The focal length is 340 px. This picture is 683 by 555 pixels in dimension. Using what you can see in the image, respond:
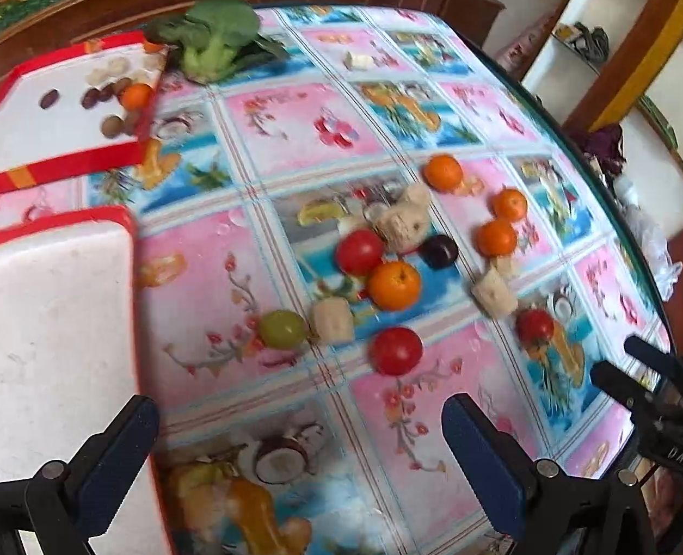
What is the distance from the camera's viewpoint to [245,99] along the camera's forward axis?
11.92 inches

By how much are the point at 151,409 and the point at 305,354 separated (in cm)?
12.5

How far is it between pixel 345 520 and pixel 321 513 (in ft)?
0.05

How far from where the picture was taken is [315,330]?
202mm

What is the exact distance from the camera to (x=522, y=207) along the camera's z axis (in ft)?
0.93

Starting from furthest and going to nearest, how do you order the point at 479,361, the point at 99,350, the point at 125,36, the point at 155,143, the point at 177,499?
the point at 125,36 > the point at 155,143 > the point at 479,361 > the point at 99,350 > the point at 177,499

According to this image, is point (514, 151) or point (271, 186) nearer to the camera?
point (271, 186)

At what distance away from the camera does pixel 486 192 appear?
31.8 cm

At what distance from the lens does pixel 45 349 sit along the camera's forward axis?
0.517 feet

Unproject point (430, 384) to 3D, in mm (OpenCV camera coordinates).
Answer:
(64, 73, 220)

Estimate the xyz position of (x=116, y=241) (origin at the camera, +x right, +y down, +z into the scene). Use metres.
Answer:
(-0.163, -0.029, 0.205)

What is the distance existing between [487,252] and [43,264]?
361mm

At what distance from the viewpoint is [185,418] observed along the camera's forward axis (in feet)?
0.58

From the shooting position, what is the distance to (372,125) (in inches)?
12.57

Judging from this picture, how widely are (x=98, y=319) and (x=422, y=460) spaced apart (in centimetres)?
23.8

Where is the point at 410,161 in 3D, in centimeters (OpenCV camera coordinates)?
(6.8, -11.1, 30.7)

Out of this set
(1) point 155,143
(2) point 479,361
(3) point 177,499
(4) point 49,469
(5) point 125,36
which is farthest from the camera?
(5) point 125,36

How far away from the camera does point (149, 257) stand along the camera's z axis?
21.2 centimetres

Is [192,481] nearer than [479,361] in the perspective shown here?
Yes

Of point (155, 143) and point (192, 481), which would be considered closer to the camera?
point (192, 481)

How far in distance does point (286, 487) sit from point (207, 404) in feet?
0.23

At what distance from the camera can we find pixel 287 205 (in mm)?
254

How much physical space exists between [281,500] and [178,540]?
0.236ft
